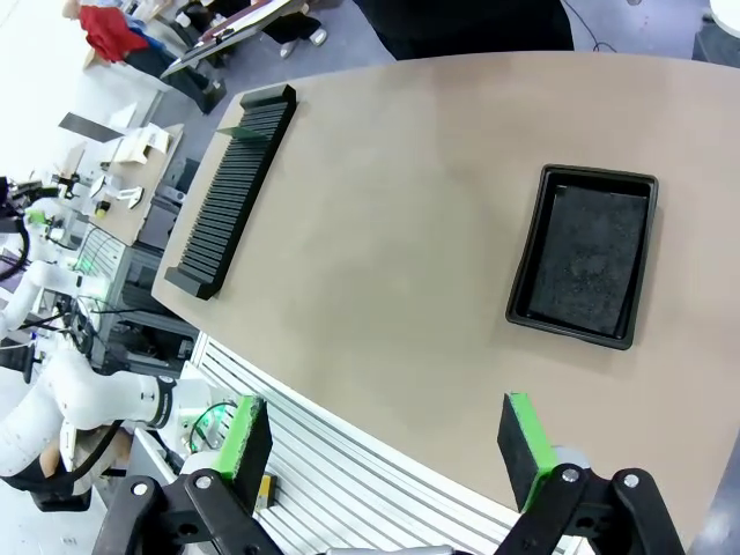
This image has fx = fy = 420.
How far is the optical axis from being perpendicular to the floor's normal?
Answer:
50°
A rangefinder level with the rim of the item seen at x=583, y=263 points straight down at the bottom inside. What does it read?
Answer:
2 centimetres
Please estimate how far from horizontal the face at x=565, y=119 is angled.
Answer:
0°
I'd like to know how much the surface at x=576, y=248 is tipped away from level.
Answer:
1°
